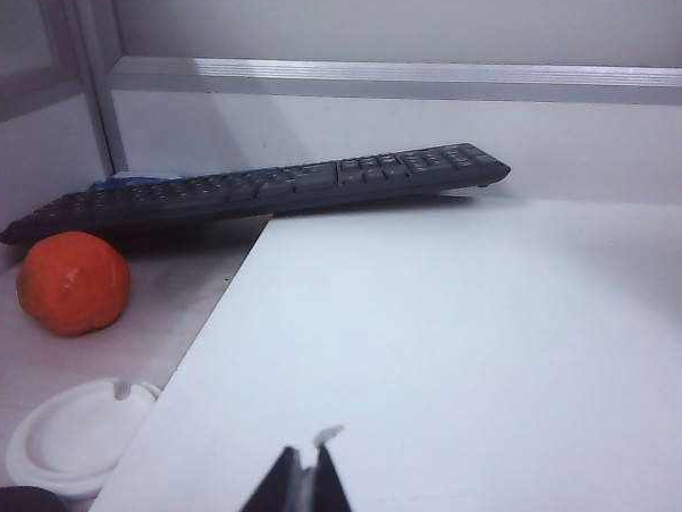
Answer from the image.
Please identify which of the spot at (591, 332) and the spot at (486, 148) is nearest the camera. The spot at (591, 332)
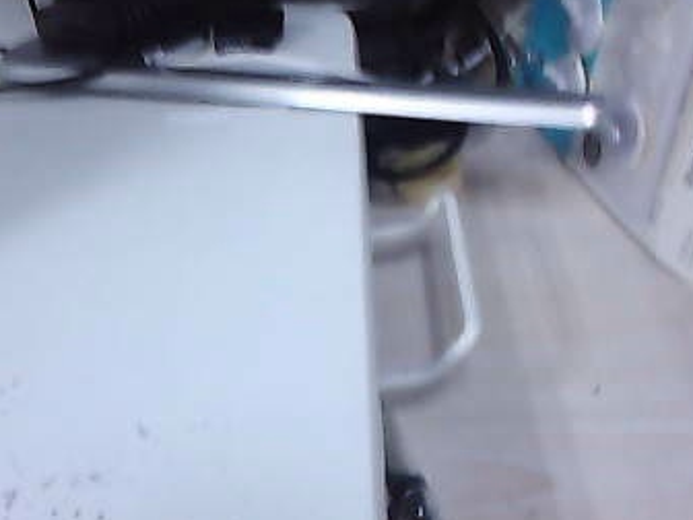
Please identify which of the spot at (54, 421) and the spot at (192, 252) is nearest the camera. The spot at (54, 421)
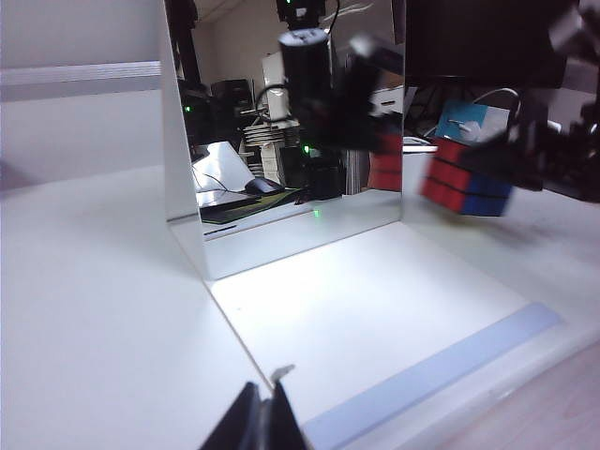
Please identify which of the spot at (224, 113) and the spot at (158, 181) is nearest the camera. The spot at (224, 113)
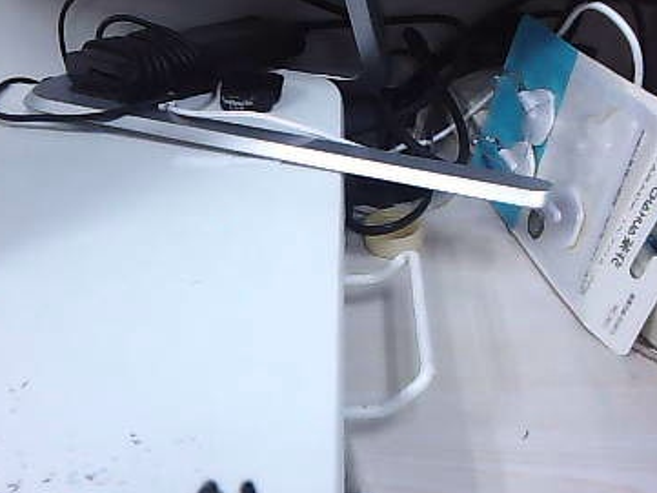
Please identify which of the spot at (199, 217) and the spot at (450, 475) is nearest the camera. The spot at (450, 475)
